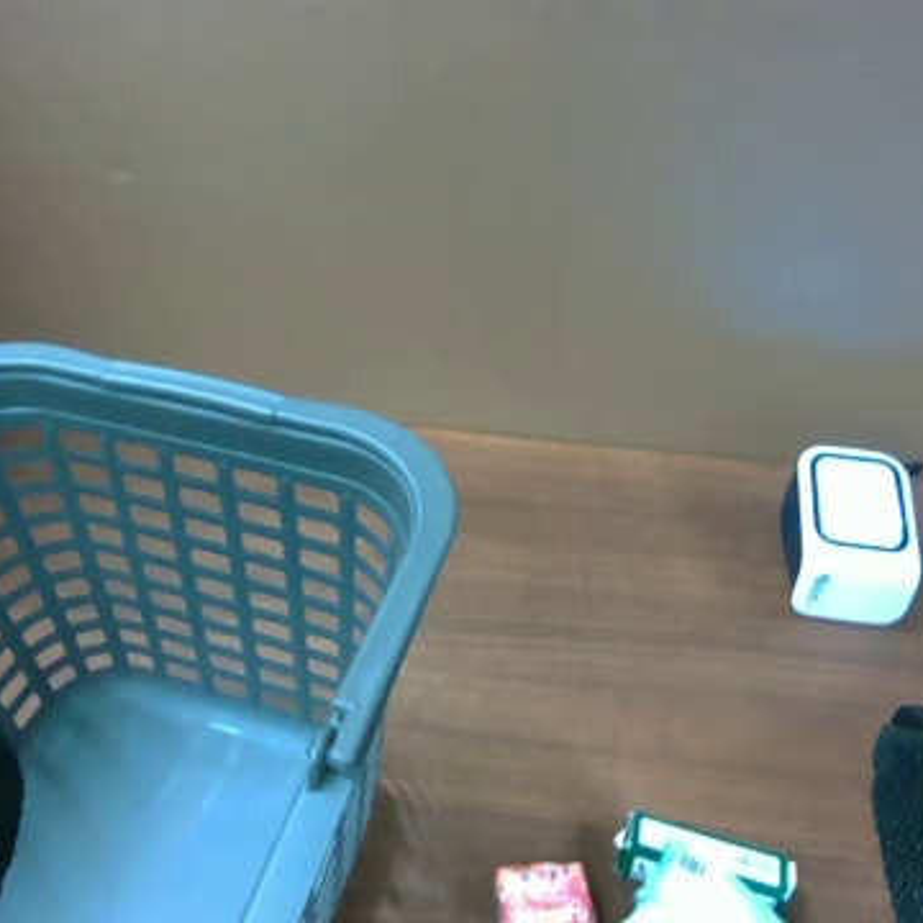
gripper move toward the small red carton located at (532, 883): right 4.7 centimetres / down 35.6 centimetres / forward 25.2 centimetres
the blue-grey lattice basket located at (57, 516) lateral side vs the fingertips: left
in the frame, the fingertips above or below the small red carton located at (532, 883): above
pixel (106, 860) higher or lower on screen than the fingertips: lower
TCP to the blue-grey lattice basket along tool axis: 34.3 centimetres
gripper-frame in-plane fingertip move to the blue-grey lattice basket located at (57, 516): left 22.6 centimetres / down 16.5 centimetres
